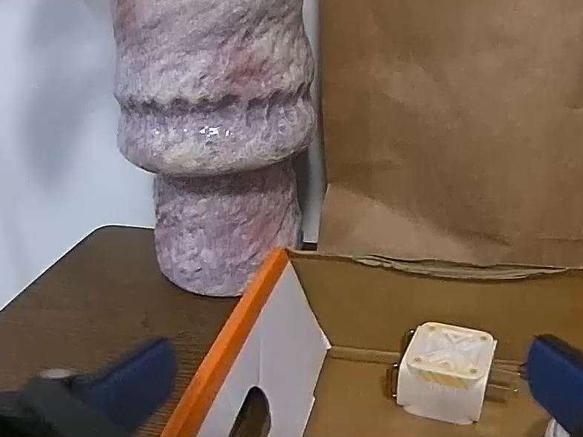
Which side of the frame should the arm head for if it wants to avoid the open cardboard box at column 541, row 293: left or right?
left

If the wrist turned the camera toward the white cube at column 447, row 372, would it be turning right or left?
right

